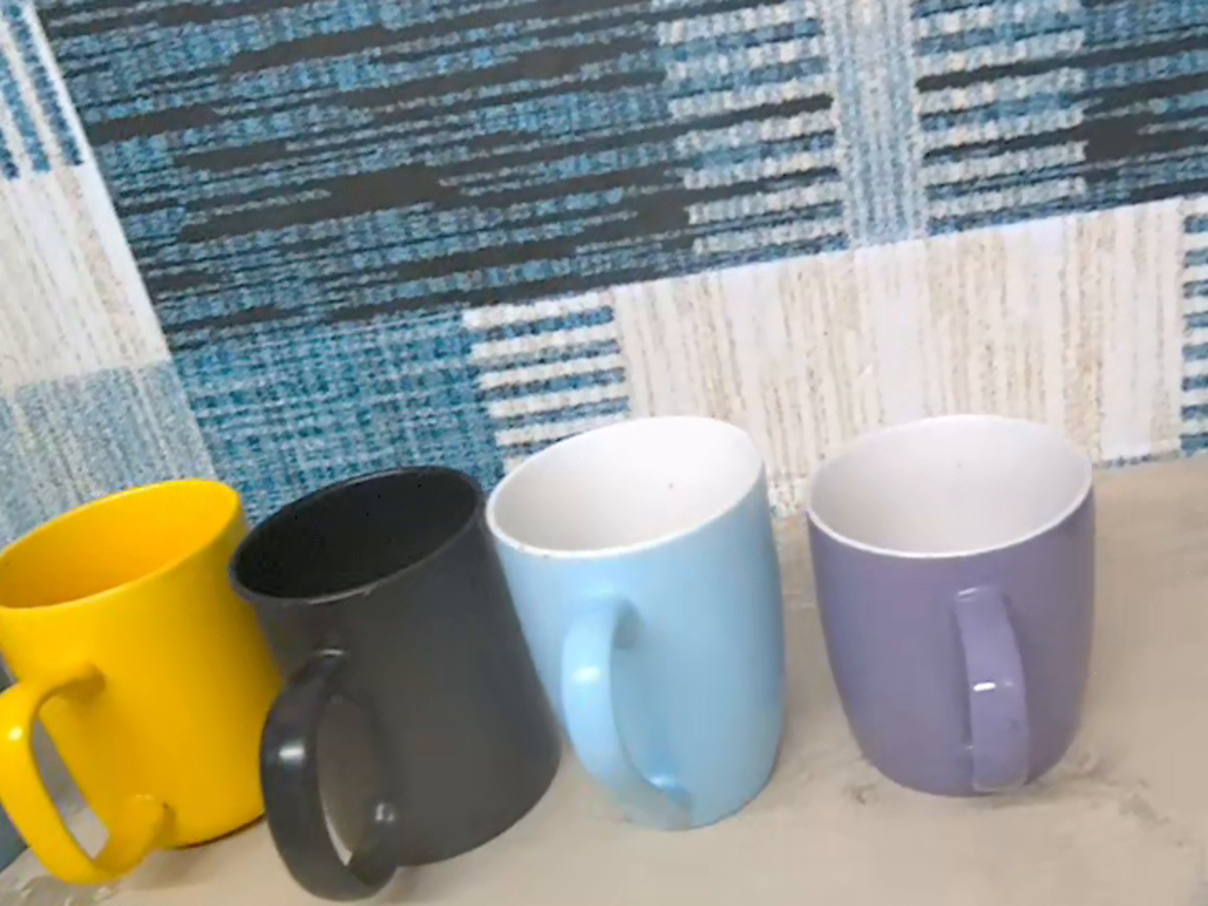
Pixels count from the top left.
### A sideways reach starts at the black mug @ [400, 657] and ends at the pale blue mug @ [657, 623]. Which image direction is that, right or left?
right

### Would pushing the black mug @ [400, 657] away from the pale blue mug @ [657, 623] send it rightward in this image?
no

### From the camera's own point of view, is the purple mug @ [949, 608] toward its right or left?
right

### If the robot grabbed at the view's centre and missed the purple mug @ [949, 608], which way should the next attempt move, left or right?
right

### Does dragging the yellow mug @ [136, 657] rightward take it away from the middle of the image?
no

